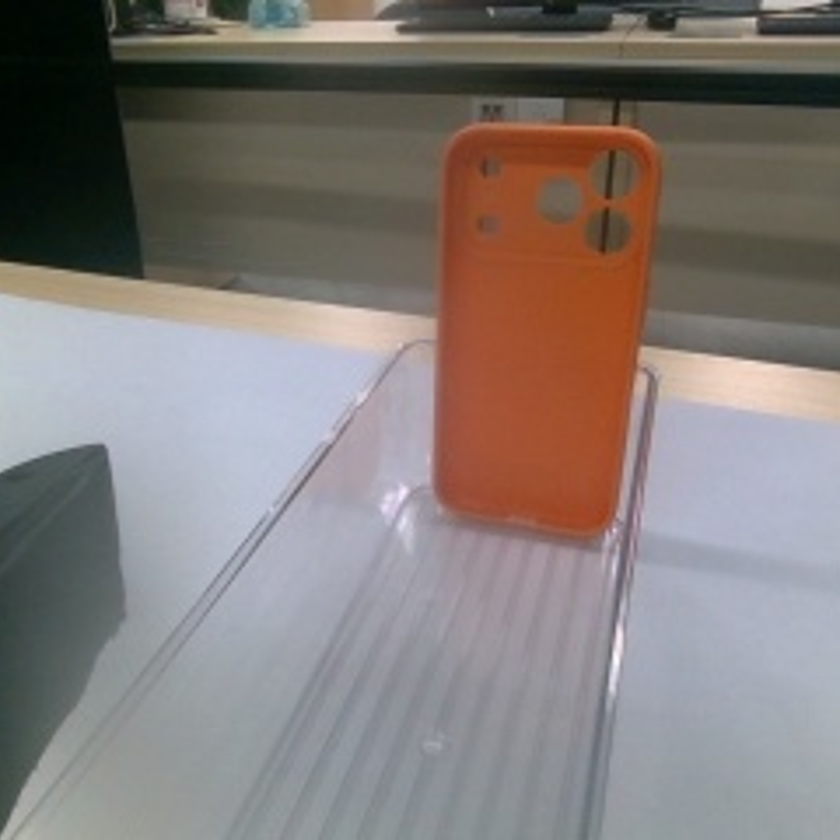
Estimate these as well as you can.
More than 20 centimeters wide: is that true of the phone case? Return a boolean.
false
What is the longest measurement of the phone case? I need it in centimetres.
15.4
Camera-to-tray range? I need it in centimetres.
24.9
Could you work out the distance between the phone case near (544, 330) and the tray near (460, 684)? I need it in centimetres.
12.9
